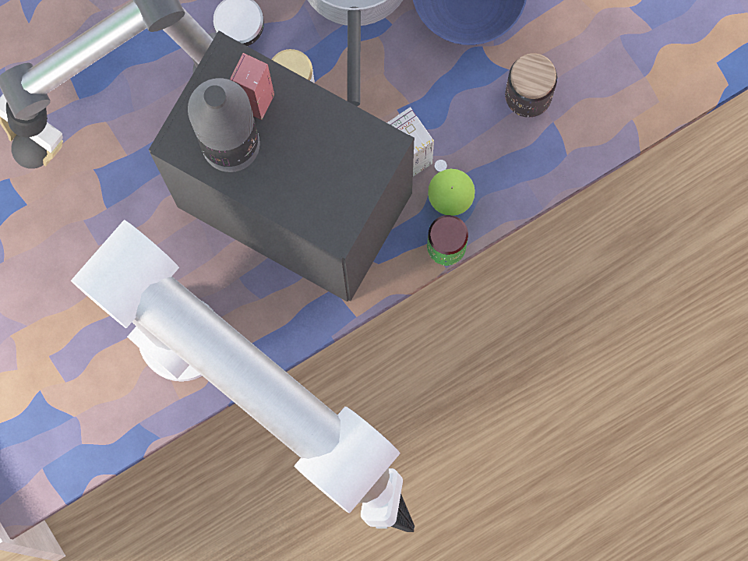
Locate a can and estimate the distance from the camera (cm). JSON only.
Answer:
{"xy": [447, 240], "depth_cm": 375.9}

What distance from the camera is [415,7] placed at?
12.703ft

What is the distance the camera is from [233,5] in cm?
391.2

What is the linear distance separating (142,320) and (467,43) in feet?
2.794

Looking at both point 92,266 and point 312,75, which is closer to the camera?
point 92,266

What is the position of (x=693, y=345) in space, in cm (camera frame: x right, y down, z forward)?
(62.3, 12.7, 447.7)

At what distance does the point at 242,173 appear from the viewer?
135.64 inches

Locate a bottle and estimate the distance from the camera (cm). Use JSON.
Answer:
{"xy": [224, 125], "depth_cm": 319.3}

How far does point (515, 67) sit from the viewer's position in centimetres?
378.0

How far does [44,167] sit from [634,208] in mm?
1237

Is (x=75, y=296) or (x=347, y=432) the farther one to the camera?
(x=75, y=296)

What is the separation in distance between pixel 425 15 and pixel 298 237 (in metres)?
0.629

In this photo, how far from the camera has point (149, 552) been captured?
4425mm

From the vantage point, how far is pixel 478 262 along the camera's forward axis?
177.36 inches

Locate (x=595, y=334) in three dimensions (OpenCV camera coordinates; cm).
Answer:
(43.3, 10.6, 448.1)

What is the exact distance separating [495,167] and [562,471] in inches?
31.32

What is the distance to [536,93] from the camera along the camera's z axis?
12.380 feet

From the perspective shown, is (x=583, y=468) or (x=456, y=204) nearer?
(x=456, y=204)

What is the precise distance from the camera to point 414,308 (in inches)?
176.86
